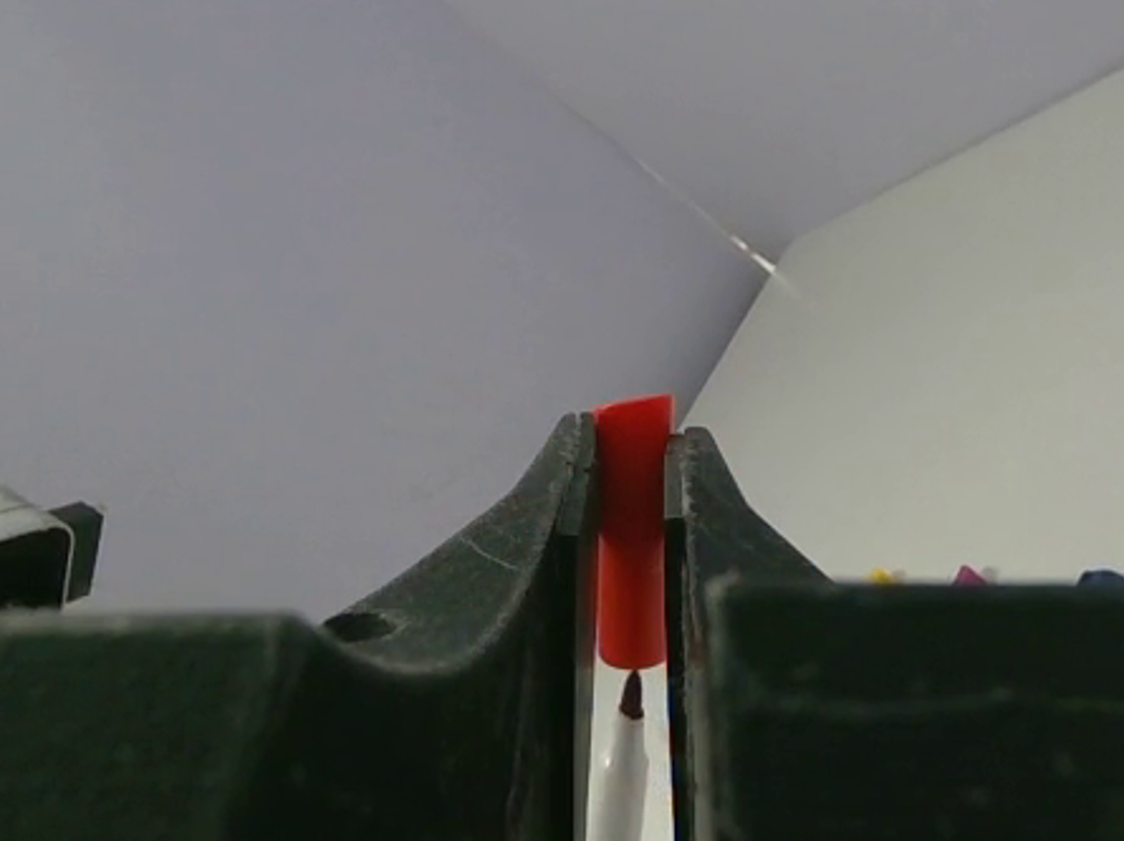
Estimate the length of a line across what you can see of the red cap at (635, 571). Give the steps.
Real span ≈ 4.2 cm
Edge pixels: (635, 400), (635, 668)
Span in pixels = 668 - 400 = 268 px
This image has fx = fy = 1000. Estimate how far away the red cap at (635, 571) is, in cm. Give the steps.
Depth = focal length * real span / span in pixels = 1000 * 4.2 / 268 = 15.7 cm
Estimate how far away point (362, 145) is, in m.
0.860
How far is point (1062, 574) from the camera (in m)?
0.393
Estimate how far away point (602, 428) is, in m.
0.144
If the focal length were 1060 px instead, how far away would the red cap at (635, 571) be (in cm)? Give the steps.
Depth = focal length * real span / span in pixels = 1060 * 4.2 / 268 = 16.6 cm
